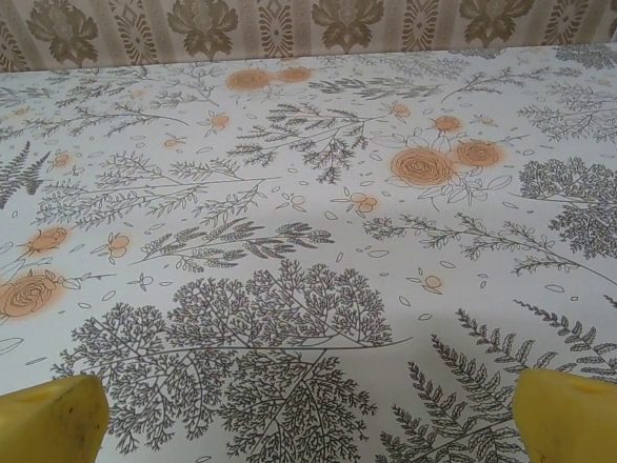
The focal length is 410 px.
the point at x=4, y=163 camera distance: 296 millimeters
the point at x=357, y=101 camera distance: 331 millimeters
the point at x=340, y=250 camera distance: 225 millimeters
